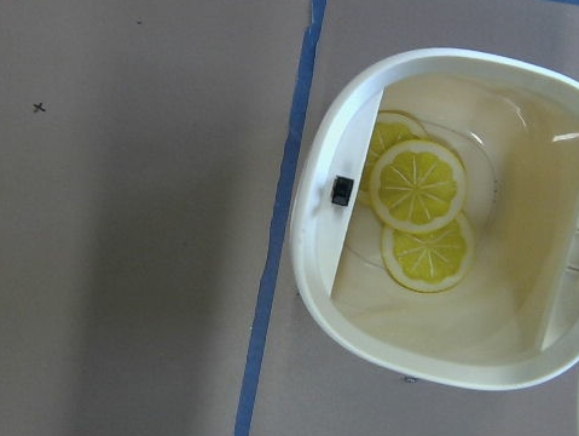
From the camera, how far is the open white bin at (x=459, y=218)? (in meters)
It's about 0.355 meters away.

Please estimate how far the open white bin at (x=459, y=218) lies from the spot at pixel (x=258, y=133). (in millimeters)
About 140 millimeters apart.

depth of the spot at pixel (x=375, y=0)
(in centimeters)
The camera is 34.6 centimeters from the spot at pixel (x=375, y=0).

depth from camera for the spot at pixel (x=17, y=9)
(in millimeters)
359 millimeters from the camera.

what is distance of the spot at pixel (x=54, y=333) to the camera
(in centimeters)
It's 38.3 centimeters away.

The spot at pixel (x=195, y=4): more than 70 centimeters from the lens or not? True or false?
False.

